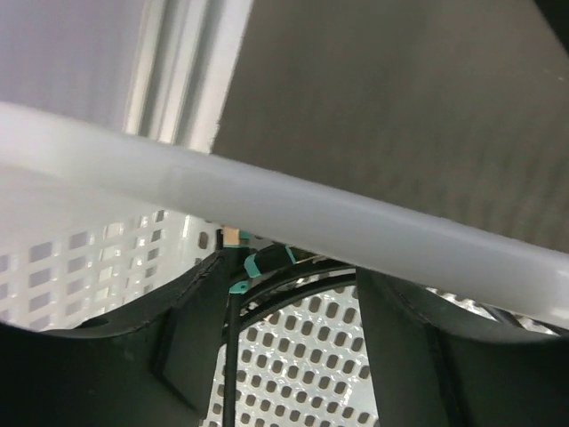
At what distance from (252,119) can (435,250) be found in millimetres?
118

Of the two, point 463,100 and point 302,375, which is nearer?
point 463,100

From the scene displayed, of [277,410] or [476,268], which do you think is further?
[277,410]

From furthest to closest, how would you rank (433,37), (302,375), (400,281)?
1. (302,375)
2. (433,37)
3. (400,281)

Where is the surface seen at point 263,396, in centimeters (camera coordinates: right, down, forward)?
(-1.5, 10.8, 20.5)

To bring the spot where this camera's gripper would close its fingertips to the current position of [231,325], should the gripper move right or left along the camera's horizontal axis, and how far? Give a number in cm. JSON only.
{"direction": "left", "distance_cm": 2.8}

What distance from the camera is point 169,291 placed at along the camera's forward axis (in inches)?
3.90

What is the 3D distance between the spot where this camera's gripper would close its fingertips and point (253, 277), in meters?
0.022

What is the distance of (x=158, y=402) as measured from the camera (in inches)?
2.89

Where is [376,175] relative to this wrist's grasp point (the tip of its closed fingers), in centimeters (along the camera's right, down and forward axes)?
(4.1, -3.7, 1.6)

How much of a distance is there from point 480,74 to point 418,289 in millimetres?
103

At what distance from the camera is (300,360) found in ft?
0.629

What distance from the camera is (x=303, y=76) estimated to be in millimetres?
158

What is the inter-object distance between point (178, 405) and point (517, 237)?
15.9 centimetres

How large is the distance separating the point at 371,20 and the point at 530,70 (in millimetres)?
69

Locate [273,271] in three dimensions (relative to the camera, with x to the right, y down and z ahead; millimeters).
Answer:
(-7, 26, 156)

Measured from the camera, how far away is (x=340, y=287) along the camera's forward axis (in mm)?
167

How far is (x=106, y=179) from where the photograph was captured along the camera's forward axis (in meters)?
0.081

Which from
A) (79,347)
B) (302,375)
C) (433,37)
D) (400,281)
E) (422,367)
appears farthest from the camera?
(302,375)

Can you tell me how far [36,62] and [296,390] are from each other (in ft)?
0.684

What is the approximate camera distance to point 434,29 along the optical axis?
14.3 centimetres

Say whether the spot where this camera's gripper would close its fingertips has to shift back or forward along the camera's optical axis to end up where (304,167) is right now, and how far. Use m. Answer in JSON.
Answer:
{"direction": "forward", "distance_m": 0.021}

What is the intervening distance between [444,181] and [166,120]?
0.139m

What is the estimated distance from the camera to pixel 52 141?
81mm

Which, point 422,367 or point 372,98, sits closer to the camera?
point 422,367

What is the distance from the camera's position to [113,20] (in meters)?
0.164

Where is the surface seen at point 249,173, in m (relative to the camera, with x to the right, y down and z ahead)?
(-0.009, -0.009, 0.078)
